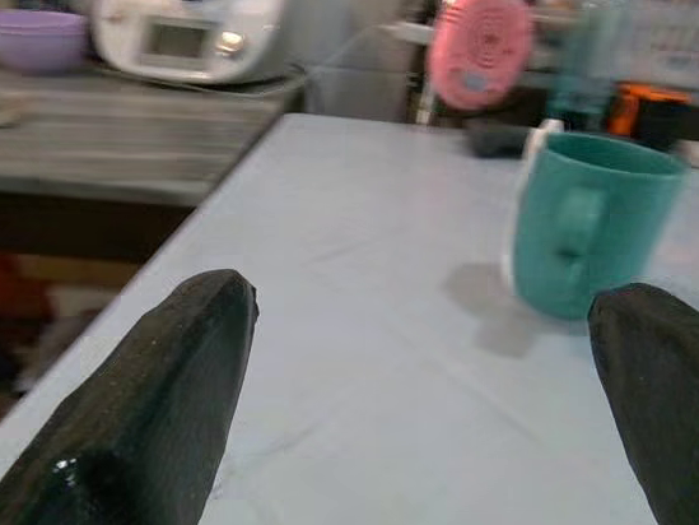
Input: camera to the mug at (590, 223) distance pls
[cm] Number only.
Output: 25.6
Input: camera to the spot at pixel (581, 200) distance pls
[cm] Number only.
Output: 25.8
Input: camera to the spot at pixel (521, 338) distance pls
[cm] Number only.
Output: 27.6
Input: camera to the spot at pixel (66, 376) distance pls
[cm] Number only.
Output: 22.4
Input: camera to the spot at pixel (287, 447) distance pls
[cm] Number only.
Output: 19.7
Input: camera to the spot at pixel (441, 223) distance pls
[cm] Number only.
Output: 41.6
